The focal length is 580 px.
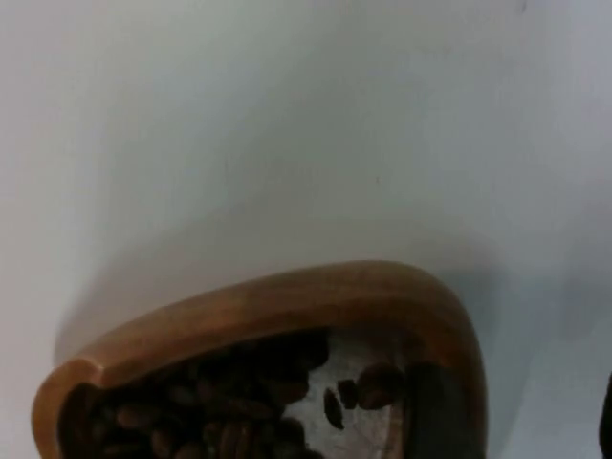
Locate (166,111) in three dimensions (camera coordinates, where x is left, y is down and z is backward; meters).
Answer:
(0.031, -0.030, -0.131)

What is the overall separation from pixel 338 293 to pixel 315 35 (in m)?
0.06

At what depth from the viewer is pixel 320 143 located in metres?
0.13

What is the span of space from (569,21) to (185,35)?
0.276 feet

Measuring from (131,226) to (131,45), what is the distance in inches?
1.57

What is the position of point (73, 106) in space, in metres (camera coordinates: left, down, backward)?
(0.051, -0.031, -0.130)

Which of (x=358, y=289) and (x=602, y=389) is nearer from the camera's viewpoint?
(x=358, y=289)

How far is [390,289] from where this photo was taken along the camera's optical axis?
0.12 m

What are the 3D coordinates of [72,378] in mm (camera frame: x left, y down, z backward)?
(49, 28, -123)

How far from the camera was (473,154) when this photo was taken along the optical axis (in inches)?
5.28

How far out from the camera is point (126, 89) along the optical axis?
0.13m

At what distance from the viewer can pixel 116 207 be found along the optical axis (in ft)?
0.44

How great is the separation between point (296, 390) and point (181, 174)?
55 millimetres

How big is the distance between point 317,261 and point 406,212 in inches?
0.94

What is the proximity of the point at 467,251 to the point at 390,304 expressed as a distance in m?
0.03

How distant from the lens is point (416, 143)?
5.25 inches

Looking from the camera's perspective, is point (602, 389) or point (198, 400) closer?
point (198, 400)

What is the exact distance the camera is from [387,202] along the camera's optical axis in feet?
0.45

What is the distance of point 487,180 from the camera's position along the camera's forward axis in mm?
135

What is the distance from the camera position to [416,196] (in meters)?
0.14
